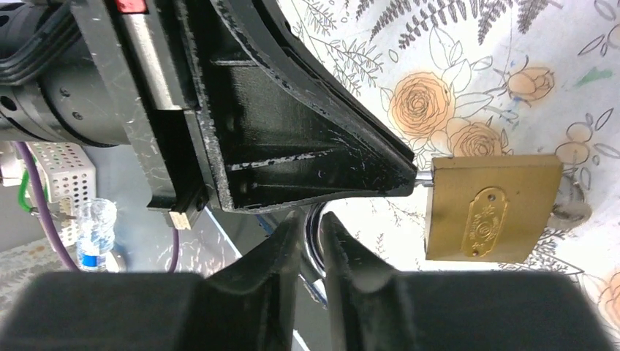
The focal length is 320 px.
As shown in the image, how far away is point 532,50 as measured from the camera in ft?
0.499

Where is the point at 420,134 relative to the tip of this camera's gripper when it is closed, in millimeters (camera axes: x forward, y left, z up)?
(47, -67, 46)

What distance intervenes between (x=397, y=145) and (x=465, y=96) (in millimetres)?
69

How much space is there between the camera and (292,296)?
0.101 metres

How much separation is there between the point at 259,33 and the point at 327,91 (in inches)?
1.30

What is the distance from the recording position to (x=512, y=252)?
140 millimetres

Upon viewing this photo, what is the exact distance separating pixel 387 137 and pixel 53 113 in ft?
0.423

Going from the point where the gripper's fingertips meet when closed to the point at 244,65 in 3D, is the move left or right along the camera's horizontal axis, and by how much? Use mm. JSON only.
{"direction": "left", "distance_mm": 23}

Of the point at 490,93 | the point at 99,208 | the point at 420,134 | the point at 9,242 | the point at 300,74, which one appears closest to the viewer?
the point at 300,74

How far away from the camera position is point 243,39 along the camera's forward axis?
0.096 metres

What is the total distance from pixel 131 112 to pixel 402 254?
185 mm

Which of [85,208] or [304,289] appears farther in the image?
[85,208]

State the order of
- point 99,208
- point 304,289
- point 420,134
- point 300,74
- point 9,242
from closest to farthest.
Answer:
point 300,74 < point 420,134 < point 304,289 < point 99,208 < point 9,242

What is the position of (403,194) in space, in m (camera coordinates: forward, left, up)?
(0.140, -0.040, -0.007)

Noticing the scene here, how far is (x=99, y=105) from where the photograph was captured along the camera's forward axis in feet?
0.364

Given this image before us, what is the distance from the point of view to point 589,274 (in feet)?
0.505

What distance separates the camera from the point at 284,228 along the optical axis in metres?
0.117

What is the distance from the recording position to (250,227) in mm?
325

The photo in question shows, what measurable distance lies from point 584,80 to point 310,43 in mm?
167

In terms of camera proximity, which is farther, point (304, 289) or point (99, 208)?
point (99, 208)

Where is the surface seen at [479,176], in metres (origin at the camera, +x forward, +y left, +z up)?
(0.128, -0.068, 0.001)

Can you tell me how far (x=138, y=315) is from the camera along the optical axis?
31 millimetres

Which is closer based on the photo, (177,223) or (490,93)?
(177,223)

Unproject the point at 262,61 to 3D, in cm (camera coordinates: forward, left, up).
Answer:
(10.1, 1.6, 3.8)

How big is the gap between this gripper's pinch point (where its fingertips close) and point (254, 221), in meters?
0.181

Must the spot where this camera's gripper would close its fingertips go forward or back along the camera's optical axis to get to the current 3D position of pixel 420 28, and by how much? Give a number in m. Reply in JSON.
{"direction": "forward", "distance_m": 0.035}

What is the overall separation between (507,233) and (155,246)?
513 mm
